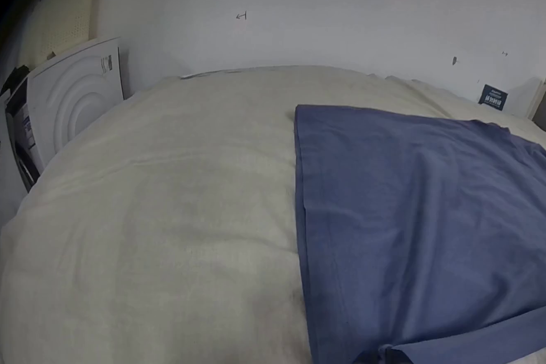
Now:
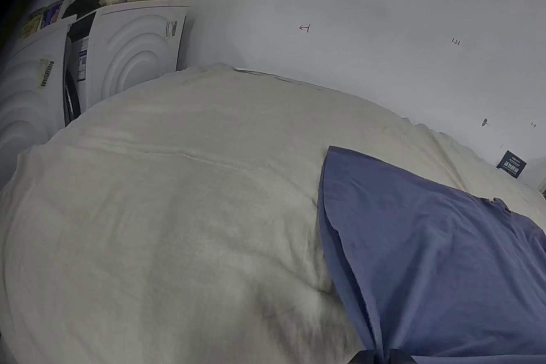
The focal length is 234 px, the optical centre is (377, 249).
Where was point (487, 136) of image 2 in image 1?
[461, 75]
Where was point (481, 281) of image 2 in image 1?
[509, 208]
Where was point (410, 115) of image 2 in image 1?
[375, 71]
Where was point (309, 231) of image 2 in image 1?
[293, 195]
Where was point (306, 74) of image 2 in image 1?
[256, 61]
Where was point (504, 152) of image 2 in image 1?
[482, 87]
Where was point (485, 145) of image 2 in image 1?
[461, 85]
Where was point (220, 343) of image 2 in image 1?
out of view
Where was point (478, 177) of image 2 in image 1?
[463, 109]
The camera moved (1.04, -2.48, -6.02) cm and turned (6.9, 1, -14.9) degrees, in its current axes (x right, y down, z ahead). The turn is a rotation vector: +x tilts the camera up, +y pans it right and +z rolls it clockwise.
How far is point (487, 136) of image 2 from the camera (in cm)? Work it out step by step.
Same point in image 1: (461, 75)
Lens distortion: too large to triangulate
Depth: about 108.2 cm
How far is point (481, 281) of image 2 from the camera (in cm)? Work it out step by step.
Same point in image 1: (509, 208)
Lens distortion: too large to triangulate
Depth: about 33.7 cm
